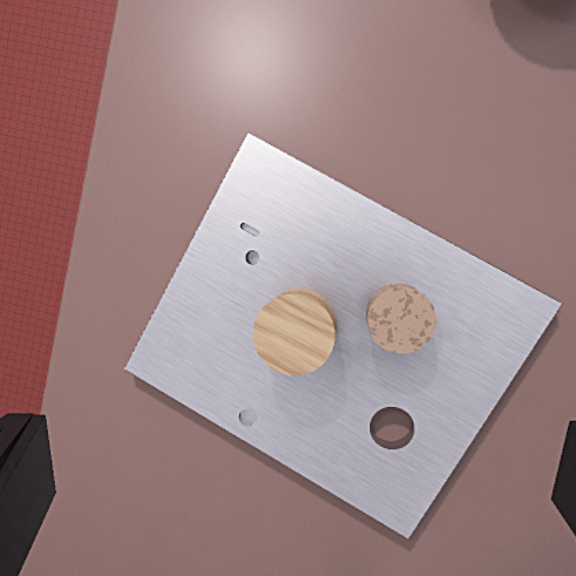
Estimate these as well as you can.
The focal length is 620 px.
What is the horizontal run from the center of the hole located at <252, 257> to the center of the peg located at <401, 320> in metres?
0.089 meters.
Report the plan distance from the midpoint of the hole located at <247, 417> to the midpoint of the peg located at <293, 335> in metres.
0.065 meters.
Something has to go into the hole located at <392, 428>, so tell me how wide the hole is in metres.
0.026 meters.
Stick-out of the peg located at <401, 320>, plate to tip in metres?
0.031 meters.
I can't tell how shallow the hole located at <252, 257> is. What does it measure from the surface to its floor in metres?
0.010 meters.
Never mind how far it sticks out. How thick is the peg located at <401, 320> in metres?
0.035 meters.
